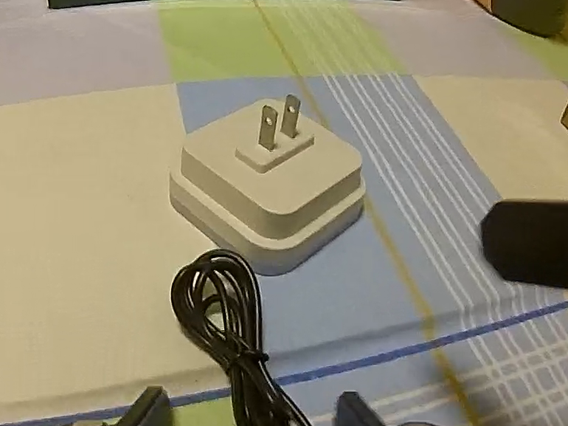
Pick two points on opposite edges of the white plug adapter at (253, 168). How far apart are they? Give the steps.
Real size ≈ 6.4 cm
Endpoints: (205, 126), (333, 238)
Apparent size = √((333 − 205)² + (238 − 126)²) = 170 px
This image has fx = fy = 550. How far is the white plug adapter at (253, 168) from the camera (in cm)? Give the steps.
Distance from the camera = focal length × real size ÷ apparent size = 550 × 6.4 ÷ 170 = 20.7 cm
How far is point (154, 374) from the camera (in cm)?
17.0
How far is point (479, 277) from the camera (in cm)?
21.4
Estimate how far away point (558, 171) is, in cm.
27.4
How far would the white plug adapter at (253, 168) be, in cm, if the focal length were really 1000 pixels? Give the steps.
Distance from the camera = focal length × real size ÷ apparent size = 1000 × 6.4 ÷ 170 = 37.6 cm
